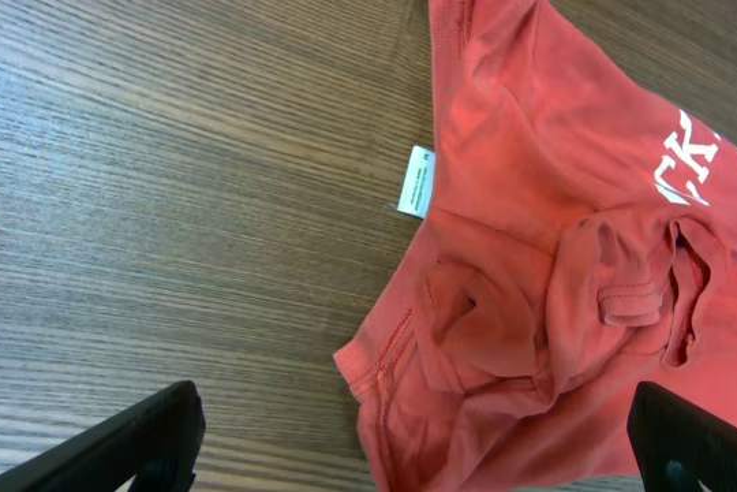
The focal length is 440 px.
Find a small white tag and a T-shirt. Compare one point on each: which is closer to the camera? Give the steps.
Small white tag: pixel (414, 202), depth ≈ 21.6 cm
T-shirt: pixel (624, 260), depth ≈ 23.8 cm
Comparison: 21.6 < 23.8
Answer: small white tag
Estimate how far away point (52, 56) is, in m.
0.169
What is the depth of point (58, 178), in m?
0.169
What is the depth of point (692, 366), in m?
0.263
